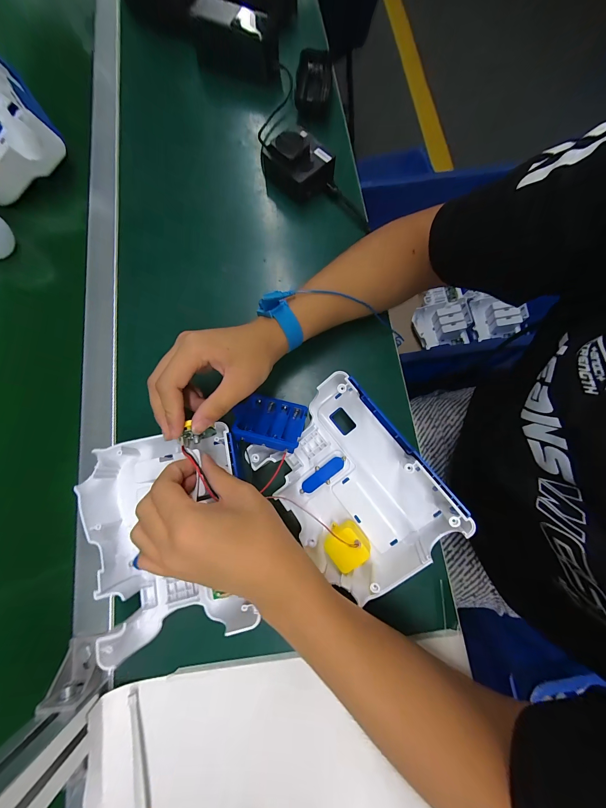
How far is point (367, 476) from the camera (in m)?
0.246
